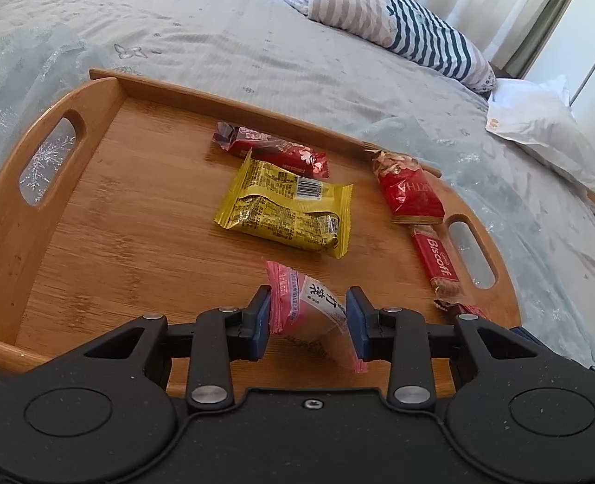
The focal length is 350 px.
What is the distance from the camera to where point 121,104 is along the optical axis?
0.808ft

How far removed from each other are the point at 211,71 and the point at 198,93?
120mm

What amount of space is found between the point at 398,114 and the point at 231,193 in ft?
1.35

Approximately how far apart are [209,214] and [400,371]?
0.17 m

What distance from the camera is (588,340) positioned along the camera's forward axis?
0.31 metres

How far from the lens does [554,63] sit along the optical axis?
45.75 inches

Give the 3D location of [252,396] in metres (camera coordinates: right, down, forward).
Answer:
(-0.009, 0.031, 0.064)

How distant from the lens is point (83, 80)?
228 millimetres

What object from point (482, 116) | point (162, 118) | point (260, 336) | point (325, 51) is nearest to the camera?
point (260, 336)

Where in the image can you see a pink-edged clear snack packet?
[310,314]

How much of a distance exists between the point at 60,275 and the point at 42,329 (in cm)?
3.2

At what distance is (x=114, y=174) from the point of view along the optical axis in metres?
0.20

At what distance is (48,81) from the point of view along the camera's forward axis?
0.683 feet

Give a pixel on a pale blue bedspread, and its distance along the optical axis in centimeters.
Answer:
(204, 25), 48.5 centimeters

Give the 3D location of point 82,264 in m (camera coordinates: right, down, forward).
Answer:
(-0.112, 0.014, 0.155)

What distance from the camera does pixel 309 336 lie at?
0.15 meters

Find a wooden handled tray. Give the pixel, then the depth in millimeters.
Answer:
(37, 215), 147 millimeters

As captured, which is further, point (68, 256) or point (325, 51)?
point (325, 51)

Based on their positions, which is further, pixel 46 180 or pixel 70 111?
pixel 70 111

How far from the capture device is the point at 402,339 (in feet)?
0.29
